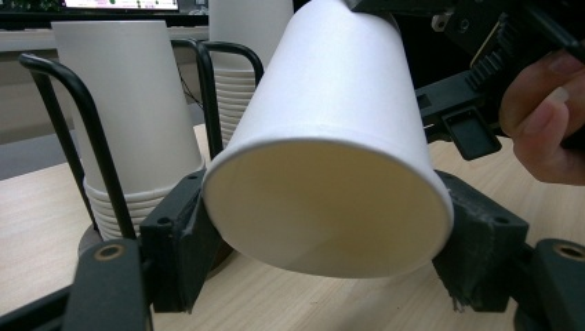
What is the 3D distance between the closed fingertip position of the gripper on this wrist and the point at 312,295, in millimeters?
87

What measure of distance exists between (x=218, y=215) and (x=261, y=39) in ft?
0.547

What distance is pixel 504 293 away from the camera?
0.063 m

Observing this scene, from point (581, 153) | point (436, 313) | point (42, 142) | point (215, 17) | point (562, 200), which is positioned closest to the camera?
point (581, 153)

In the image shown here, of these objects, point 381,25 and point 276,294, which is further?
point 276,294

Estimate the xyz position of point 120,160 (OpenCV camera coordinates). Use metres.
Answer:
(-0.089, -0.002, 0.155)

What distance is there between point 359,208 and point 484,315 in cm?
14.7

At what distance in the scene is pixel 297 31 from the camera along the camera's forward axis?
3.49 inches

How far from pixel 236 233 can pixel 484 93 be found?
152 millimetres

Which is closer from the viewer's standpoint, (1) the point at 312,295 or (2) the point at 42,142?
(1) the point at 312,295

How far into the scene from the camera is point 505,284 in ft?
0.202

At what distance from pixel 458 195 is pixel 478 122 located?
4.21 inches

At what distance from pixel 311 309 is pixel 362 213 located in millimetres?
118

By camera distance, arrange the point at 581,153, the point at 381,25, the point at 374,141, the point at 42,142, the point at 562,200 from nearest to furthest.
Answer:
1. the point at 374,141
2. the point at 381,25
3. the point at 581,153
4. the point at 562,200
5. the point at 42,142

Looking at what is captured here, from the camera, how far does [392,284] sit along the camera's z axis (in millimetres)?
175

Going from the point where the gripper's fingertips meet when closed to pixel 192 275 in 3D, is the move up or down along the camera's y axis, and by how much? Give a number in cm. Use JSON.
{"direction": "down", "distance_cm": 2.0}

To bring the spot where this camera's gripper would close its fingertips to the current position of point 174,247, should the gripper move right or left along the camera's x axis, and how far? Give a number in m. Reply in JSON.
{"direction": "left", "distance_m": 0.036}

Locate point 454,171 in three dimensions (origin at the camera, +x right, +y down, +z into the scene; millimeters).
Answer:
(167, 7, 304)

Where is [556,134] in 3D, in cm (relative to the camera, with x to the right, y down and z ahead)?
(10.4, -1.2, 11.6)

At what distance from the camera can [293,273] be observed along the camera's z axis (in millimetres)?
183

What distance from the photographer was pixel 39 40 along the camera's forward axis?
1007mm

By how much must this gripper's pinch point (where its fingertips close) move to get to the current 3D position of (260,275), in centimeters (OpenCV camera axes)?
(-3.0, 6.0, 7.0)

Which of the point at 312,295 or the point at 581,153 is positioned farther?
the point at 312,295

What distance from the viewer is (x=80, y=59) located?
0.139 meters

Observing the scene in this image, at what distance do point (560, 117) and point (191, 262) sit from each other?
0.140 metres

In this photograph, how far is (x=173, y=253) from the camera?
6.5 centimetres

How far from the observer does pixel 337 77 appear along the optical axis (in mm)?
64
